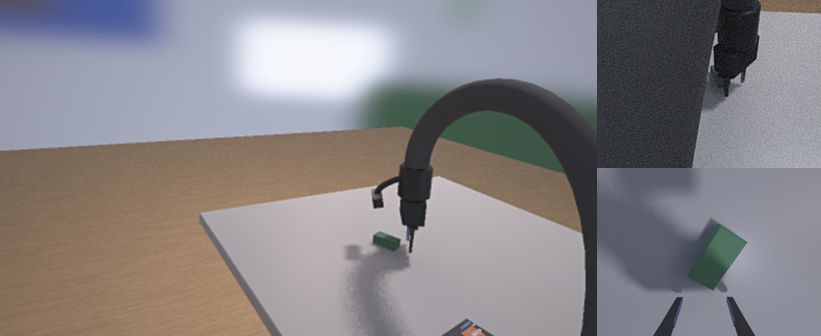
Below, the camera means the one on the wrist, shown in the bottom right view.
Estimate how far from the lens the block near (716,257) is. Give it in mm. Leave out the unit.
88
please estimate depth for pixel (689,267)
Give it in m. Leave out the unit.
0.113
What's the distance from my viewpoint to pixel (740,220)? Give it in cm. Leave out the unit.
10.2
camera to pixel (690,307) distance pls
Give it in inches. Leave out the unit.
5.0
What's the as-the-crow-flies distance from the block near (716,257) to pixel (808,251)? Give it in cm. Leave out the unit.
11.1
